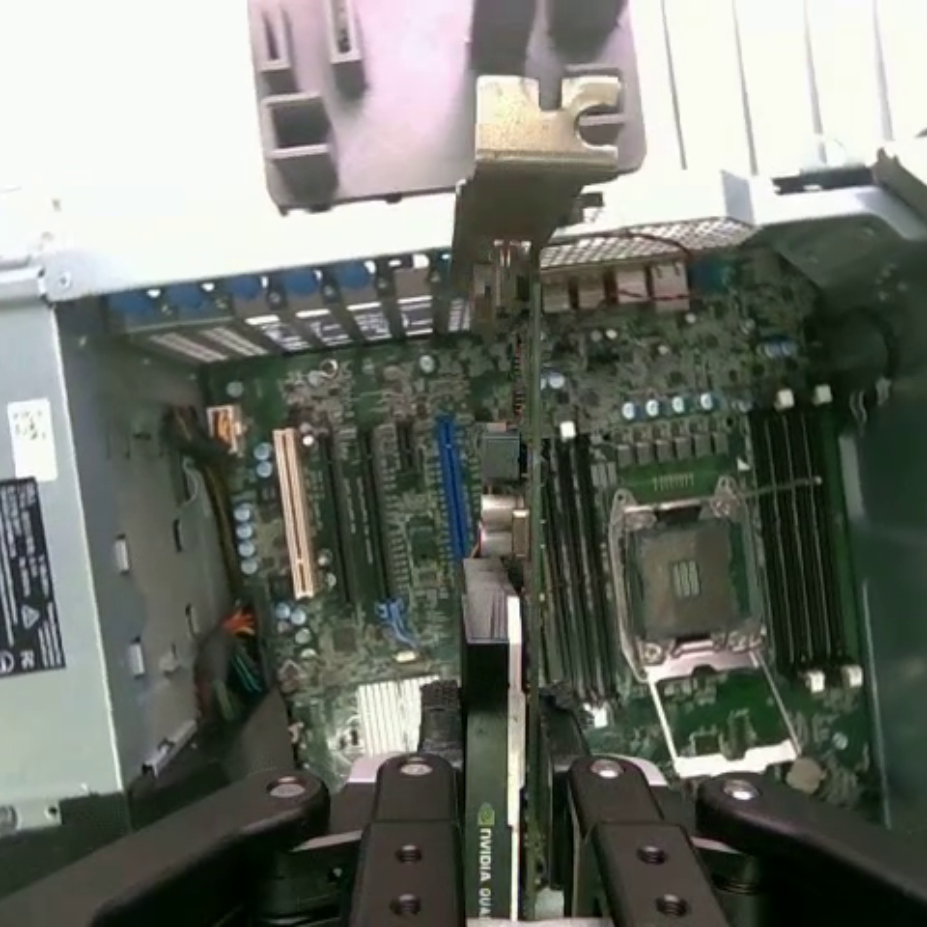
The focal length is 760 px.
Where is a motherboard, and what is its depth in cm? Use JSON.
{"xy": [692, 609], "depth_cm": 40.1}
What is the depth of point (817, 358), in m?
0.401
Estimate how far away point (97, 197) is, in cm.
40.5
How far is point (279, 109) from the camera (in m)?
0.369
